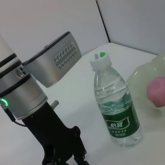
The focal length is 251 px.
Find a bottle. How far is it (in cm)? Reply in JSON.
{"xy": [116, 106], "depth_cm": 41.3}
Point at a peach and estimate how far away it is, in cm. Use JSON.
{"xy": [163, 91], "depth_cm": 48.9}
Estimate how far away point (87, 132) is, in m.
0.545
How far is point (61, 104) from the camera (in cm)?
68.7
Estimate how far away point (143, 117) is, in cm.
52.1
